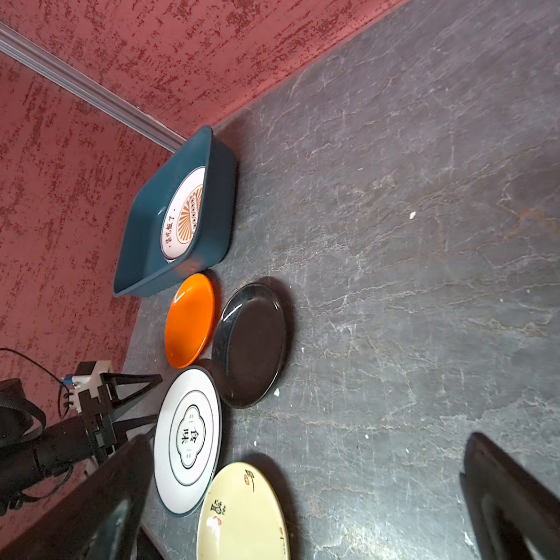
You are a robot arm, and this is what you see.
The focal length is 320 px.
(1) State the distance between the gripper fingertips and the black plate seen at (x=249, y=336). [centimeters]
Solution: 34.5 centimeters
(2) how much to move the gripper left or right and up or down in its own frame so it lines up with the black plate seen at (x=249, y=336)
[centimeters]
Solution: 6.7 centimeters left, 17.6 centimeters down
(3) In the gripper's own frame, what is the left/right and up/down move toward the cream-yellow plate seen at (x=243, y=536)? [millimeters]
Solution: 62 millimeters left, 308 millimeters down
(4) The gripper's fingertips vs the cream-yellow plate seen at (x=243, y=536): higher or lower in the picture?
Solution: higher
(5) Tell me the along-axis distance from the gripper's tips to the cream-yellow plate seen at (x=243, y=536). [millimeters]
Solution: 128 millimeters
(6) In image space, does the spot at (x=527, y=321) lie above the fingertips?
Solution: yes
